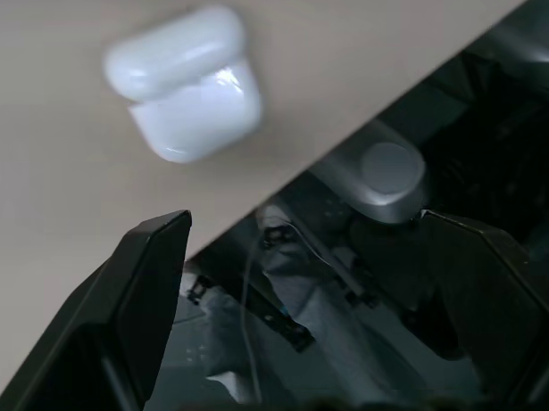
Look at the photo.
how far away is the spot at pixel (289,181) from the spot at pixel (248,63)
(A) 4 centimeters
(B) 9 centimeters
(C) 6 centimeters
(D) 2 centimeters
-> C
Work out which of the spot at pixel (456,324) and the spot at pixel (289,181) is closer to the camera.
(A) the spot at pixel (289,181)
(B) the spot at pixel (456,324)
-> B
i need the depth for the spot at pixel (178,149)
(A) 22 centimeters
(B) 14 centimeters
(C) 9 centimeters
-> B
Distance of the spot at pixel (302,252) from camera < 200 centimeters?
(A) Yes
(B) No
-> A
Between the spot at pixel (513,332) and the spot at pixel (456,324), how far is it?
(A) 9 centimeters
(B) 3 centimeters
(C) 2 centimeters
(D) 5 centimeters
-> C
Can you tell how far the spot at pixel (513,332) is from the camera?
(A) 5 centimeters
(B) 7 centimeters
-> B
